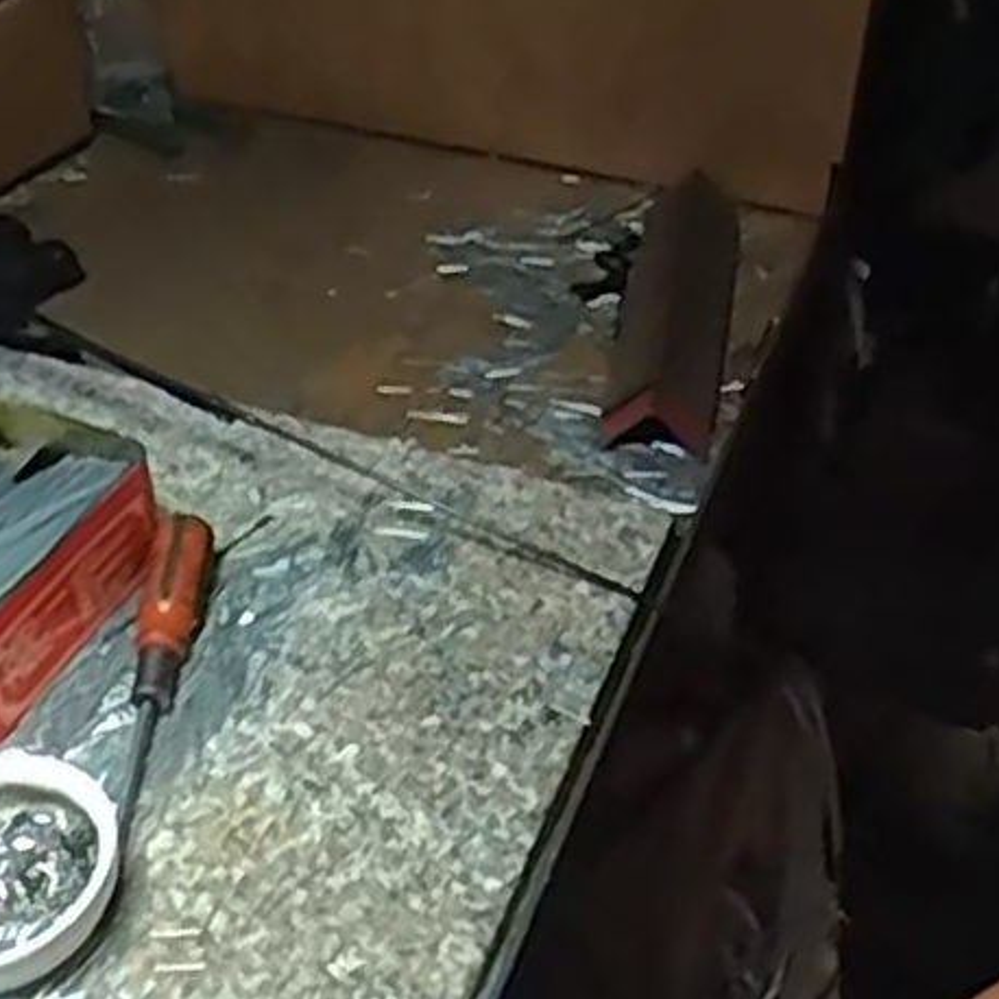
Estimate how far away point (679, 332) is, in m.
0.709
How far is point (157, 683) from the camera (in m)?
0.470
